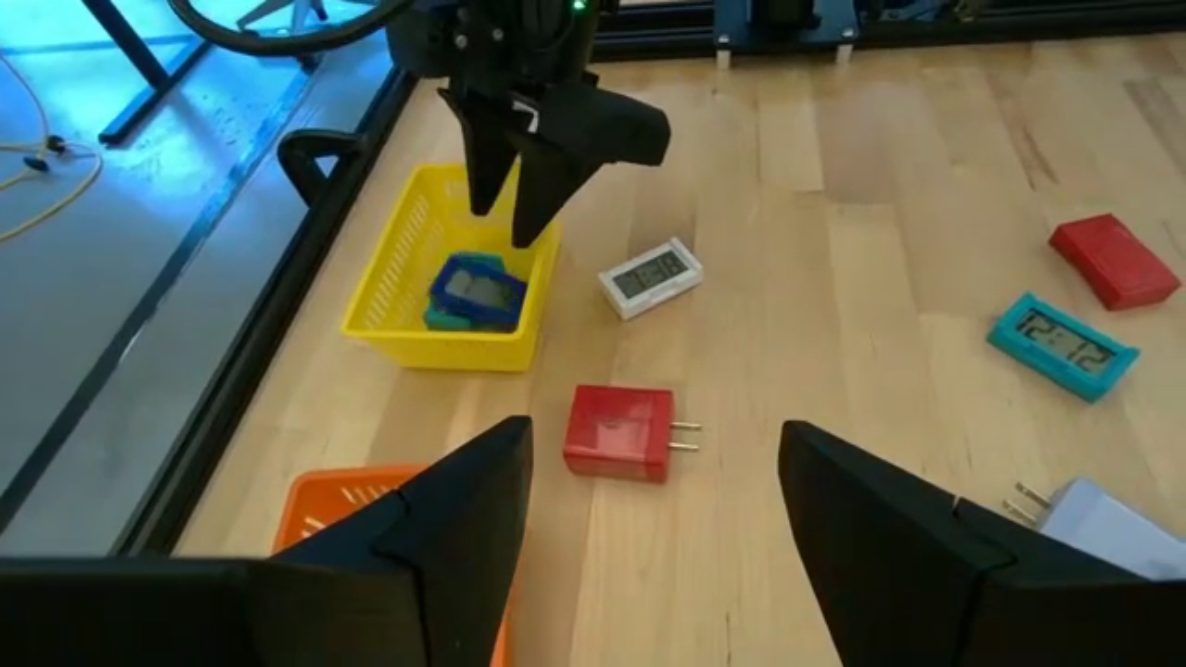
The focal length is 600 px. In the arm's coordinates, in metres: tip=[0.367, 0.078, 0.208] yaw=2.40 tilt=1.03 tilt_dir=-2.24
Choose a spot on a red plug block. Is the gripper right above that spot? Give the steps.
Red plug block: pixel (621, 430)
Spot straight below the gripper: below the image
Error right in the image ≈ -0.021 m
Error up in the image ≈ 0.111 m
Image right, in the arm's axes = (cos(yaw), sin(yaw)) = (cos(2.40), sin(2.40)) = (-0.737, 0.675)
Image up, in the arm's axes = (-sin(yaw), cos(yaw)) = (-0.675, -0.737)
Move = error right × image right + error up × image up = -0.021 × (-0.737, 0.675) + 0.111 × (-0.675, -0.737) = (-0.059, -0.096) m
Goal = tip + move = (0.367, 0.078) + (-0.059, -0.096) = (0.308, -0.018) m
Distance to move = √((-0.059)² + (-0.096)²) = 0.113 m
Lined up (within 0.02 m)? 0.113 ≥ 0.02, so no
